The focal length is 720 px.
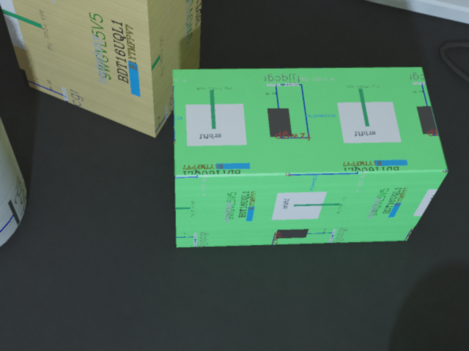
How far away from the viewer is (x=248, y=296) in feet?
1.27

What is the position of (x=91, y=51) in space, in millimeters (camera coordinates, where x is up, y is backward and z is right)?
(68, -392, -78)

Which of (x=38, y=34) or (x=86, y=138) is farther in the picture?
(x=86, y=138)

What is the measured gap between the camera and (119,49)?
0.38 m

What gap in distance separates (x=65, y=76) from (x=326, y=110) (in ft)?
0.53

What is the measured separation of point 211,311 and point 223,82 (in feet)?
0.40

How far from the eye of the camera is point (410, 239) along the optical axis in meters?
0.41

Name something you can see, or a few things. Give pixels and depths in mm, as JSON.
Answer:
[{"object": "box", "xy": [303, 155], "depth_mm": 345}]

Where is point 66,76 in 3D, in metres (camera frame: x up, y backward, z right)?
(0.059, -0.423, -0.099)

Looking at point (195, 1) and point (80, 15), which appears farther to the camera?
point (195, 1)

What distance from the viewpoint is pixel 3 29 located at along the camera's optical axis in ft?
1.56

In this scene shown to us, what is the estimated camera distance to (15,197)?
380mm

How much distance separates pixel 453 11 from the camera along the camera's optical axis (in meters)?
0.49

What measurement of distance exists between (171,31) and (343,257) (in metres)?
0.16

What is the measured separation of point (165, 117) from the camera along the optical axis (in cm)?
44.1

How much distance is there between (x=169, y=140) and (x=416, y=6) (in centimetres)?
20.2

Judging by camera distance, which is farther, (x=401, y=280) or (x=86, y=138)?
(x=86, y=138)

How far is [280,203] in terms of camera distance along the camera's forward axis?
0.36 meters
